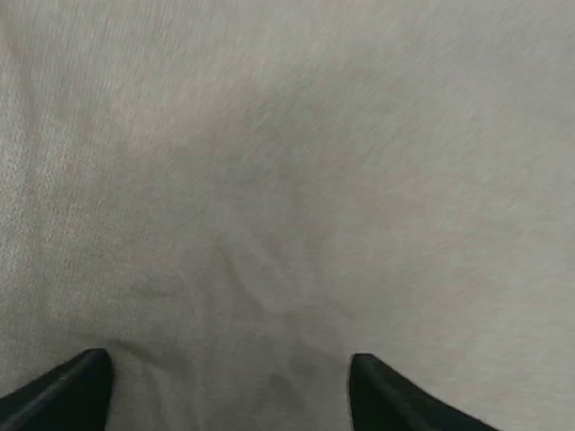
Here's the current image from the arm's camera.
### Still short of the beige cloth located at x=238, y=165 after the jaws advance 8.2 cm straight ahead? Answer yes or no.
No

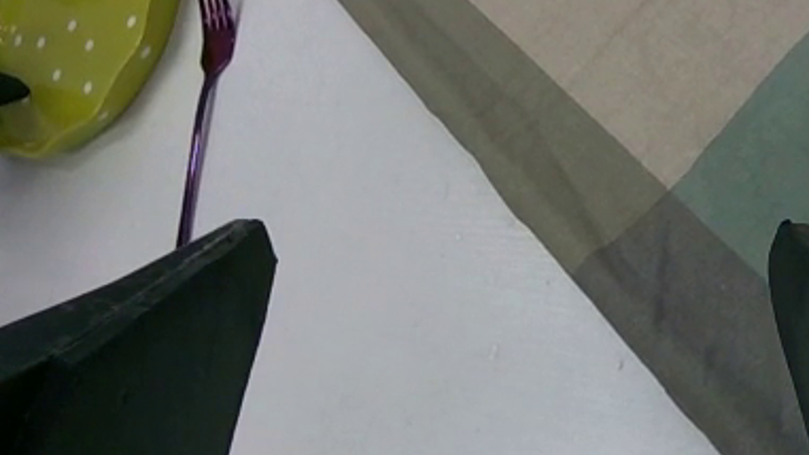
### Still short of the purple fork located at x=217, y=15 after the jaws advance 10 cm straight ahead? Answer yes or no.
Yes

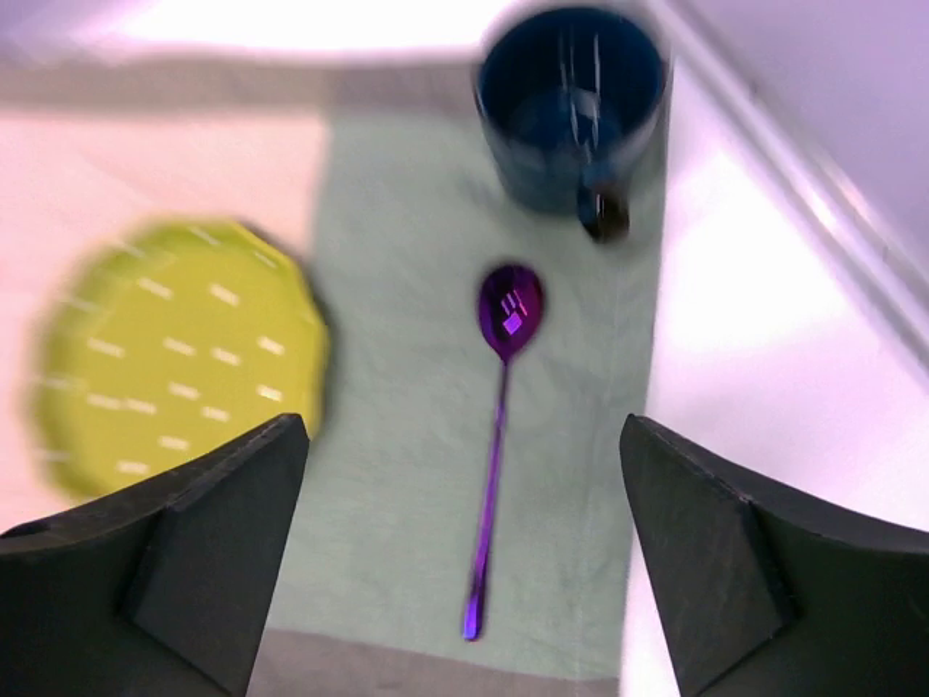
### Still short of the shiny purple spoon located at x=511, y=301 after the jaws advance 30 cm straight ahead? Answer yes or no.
No

